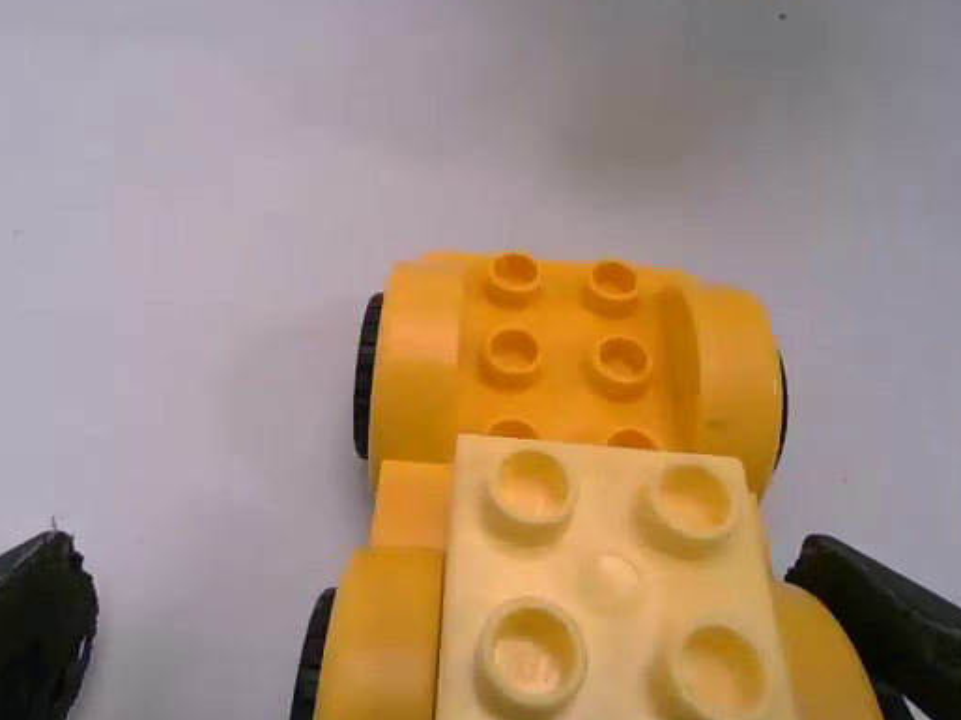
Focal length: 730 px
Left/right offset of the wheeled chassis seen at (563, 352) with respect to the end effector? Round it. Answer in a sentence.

In the left-right direction, the wheeled chassis seen at (563, 352) is displaced from the claw by 2cm to the right.

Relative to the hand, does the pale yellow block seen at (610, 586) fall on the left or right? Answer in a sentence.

To bring the tool in line with the pale yellow block seen at (610, 586), nudge it right.

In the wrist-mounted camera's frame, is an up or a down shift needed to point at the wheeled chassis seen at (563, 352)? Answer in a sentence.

To face the wheeled chassis seen at (563, 352) head-on, the arm should shift in its camera frame up.

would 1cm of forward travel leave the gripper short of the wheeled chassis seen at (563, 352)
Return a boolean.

true

